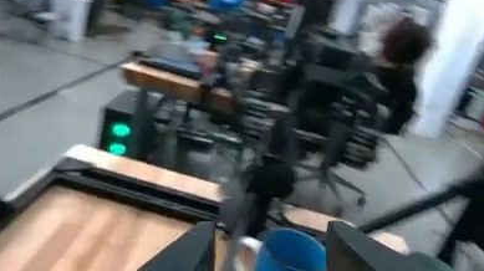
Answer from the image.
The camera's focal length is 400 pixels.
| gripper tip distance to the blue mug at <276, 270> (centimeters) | 34.8 |
